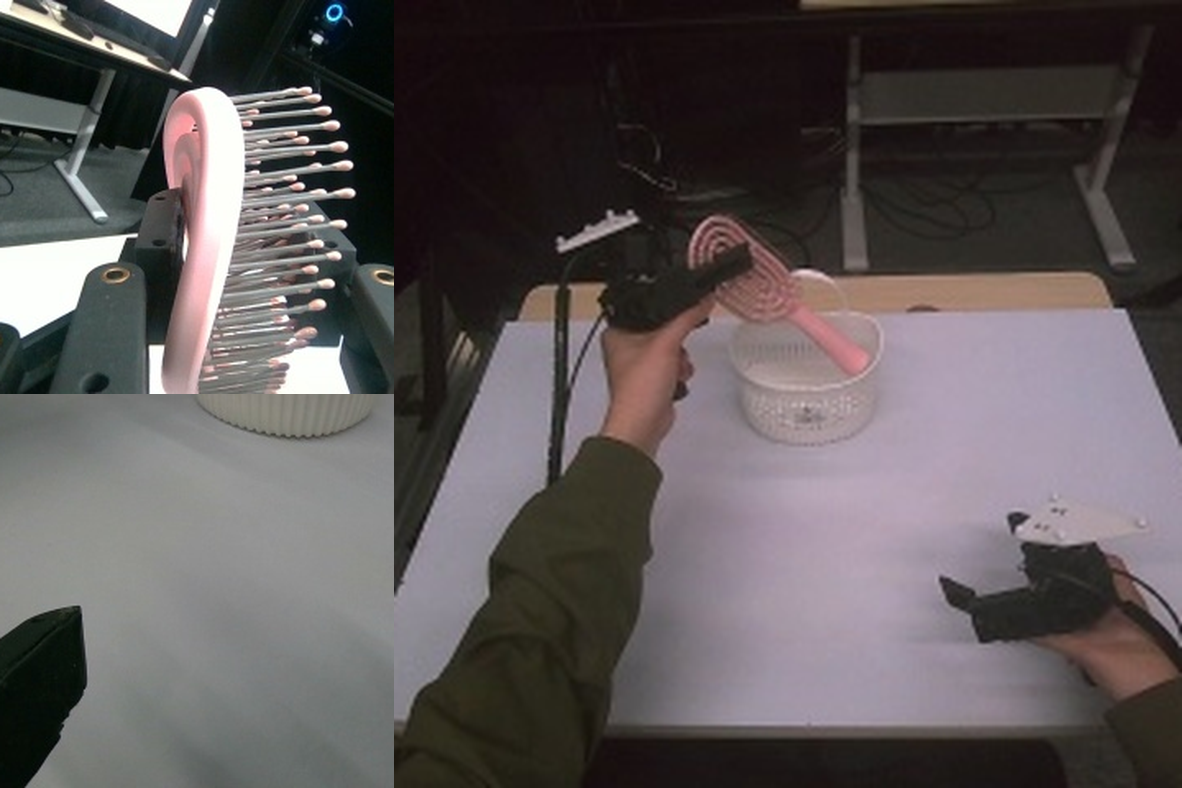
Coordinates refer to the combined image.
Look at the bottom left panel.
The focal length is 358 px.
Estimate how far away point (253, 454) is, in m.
0.24
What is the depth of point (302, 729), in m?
0.13
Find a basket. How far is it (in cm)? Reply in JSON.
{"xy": [284, 415], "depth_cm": 24.0}
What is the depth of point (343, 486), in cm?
21.5
